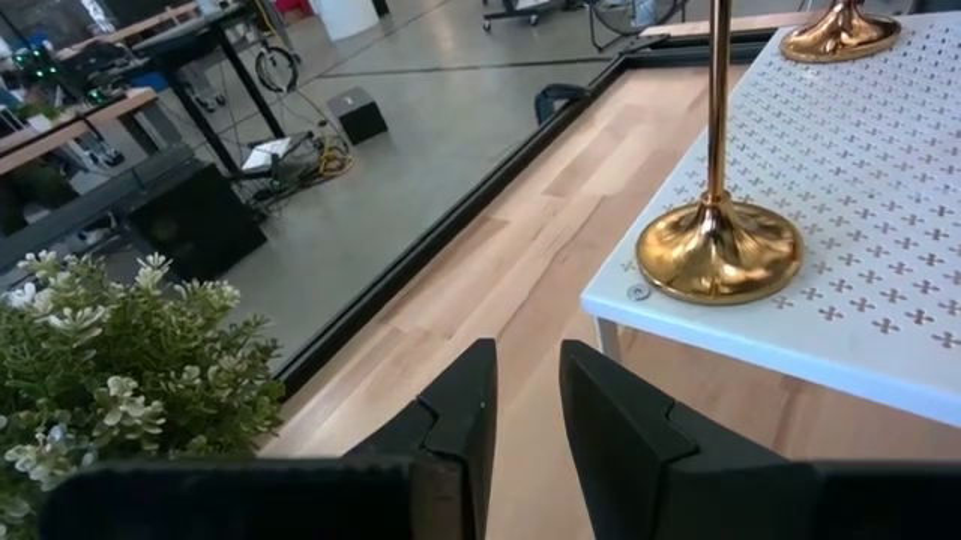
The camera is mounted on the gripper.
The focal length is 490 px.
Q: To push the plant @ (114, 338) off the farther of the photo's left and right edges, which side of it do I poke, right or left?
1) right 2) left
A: 2
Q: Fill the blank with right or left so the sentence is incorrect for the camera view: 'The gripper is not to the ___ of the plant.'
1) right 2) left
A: 1
